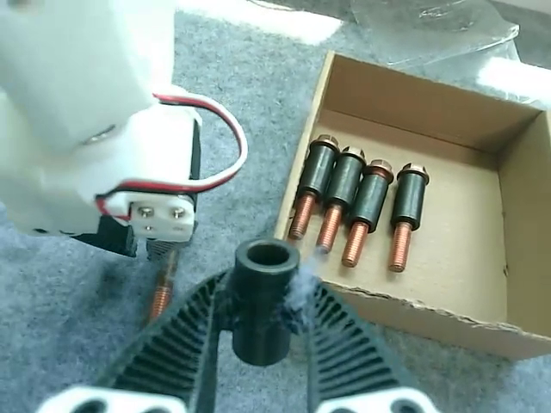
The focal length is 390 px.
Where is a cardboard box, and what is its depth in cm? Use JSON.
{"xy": [473, 288], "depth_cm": 23.7}
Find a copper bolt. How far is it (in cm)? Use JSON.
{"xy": [402, 231], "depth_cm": 23.7}
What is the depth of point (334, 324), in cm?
9.6
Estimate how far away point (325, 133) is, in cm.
28.2
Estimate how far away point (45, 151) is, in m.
0.10
